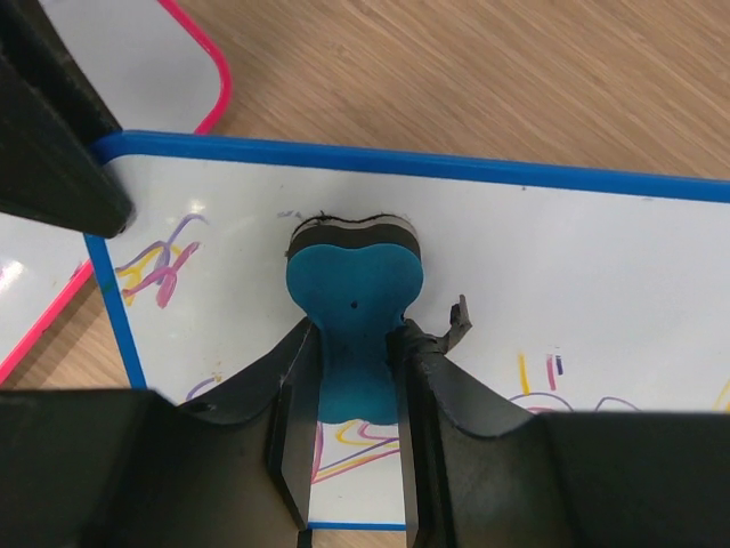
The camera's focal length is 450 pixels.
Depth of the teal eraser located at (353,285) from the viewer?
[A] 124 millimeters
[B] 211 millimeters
A
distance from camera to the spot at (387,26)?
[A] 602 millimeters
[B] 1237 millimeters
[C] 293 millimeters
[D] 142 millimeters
C
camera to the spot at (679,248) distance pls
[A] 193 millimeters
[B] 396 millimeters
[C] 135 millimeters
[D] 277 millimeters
C
